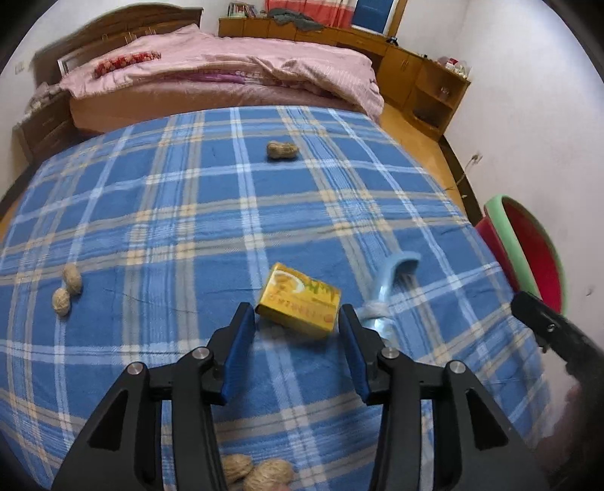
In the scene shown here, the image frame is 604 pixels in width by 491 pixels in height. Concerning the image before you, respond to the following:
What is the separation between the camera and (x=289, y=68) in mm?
593

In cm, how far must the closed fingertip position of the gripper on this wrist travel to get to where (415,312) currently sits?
8.2

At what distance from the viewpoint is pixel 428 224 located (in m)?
0.199

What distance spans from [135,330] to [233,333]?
72 mm

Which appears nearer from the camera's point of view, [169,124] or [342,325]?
[342,325]

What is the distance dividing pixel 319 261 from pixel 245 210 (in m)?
0.066

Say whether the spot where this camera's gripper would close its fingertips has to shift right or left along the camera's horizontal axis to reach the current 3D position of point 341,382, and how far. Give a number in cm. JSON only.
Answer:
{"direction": "right", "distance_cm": 2.3}

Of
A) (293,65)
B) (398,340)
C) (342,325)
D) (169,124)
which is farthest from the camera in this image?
(293,65)

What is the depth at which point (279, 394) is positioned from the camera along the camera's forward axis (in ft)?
0.339

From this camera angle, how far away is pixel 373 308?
0.124m

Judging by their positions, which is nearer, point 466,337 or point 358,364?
point 358,364

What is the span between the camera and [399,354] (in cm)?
7.5

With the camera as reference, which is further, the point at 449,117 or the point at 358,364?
the point at 449,117

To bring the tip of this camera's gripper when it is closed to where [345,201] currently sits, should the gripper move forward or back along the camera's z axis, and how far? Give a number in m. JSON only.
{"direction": "forward", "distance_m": 0.063}

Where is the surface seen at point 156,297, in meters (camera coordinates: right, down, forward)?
(-0.086, 0.028, 0.119)

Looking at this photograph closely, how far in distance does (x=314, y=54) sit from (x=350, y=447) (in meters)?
1.533

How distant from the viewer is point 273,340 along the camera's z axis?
12.0cm

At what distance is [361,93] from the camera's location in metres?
0.601

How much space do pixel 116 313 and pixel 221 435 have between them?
94 millimetres

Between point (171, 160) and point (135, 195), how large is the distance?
0.054 metres

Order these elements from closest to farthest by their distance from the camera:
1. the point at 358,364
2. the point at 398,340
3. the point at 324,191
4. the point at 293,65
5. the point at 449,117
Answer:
the point at 358,364
the point at 398,340
the point at 324,191
the point at 293,65
the point at 449,117

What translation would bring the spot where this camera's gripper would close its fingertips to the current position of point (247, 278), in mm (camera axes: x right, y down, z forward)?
(-31, -17, 8)

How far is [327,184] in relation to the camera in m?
0.203

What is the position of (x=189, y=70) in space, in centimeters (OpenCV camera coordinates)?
(-43.3, -70.9, 63.5)

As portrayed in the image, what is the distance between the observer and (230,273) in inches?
5.44

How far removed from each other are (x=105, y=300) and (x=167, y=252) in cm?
5.6

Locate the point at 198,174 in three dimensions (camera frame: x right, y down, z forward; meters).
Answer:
(-0.089, -0.067, 0.185)
